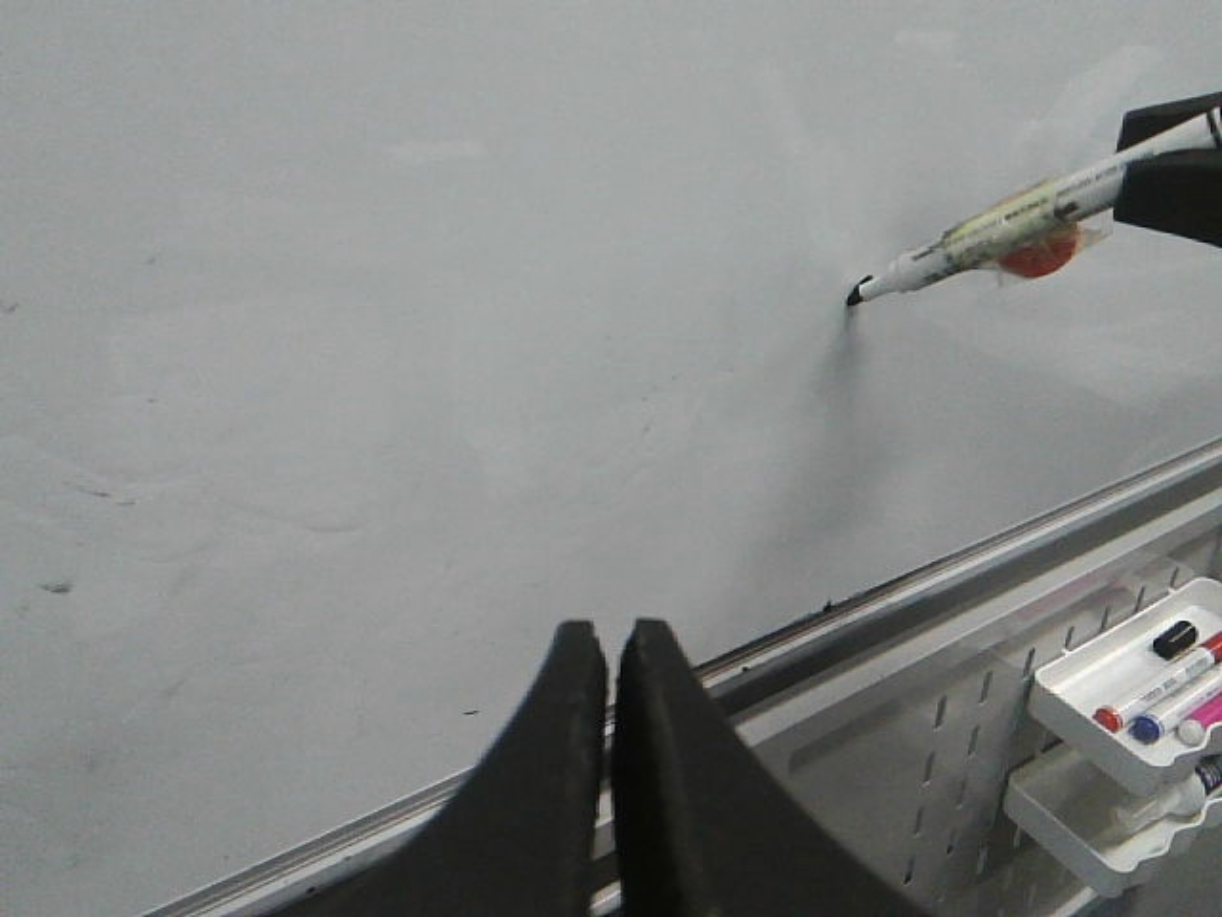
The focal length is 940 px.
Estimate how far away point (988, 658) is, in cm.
54.2
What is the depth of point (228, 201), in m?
0.227
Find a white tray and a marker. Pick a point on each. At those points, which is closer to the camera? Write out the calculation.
White tray: at (1058, 797), depth ≈ 61.4 cm
Marker: at (1045, 211), depth ≈ 30.4 cm
Compare the depths: 30.4 < 61.4
Answer: marker
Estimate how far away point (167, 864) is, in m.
0.284
